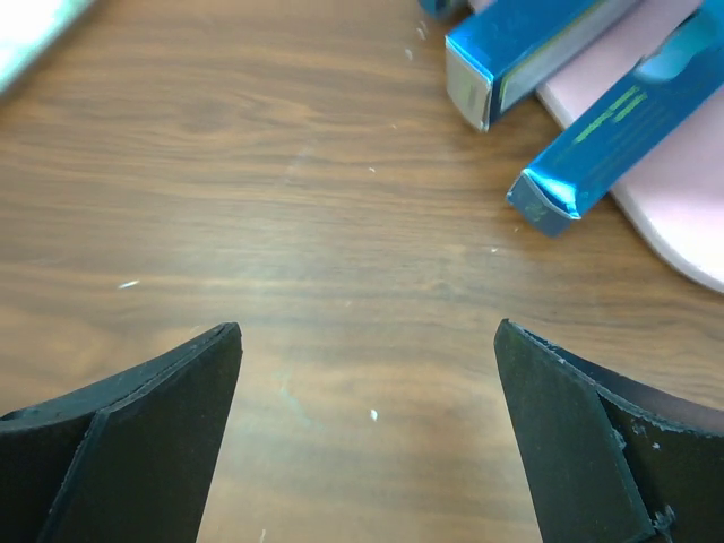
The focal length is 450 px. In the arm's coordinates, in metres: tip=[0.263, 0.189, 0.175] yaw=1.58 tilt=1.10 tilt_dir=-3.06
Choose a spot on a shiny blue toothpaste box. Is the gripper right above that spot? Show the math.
Shiny blue toothpaste box: pixel (672, 82)
Where the gripper would land: (404, 355)
Offset right in the picture: about 0.152 m
Offset up in the picture: about 0.137 m
Picture right, in the arm's axes = (cos(yaw), sin(yaw)) = (cos(1.58), sin(1.58)) = (-0.009, 1.000)
Picture up, in the arm's axes = (-sin(yaw), cos(yaw)) = (-1.000, -0.009)
Move = offset right * picture right + offset up * picture up = 0.152 * (-0.009, 1.000) + 0.137 * (-1.000, -0.009) = (-0.138, 0.151) m
Goal = tip + move = (0.263, 0.189) + (-0.138, 0.151) = (0.125, 0.340) m
Distance to move = sqrt((-0.138)^2 + 0.151^2) = 0.205 m
Lined up (within 0.02 m)? 0.205 >= 0.02, so no
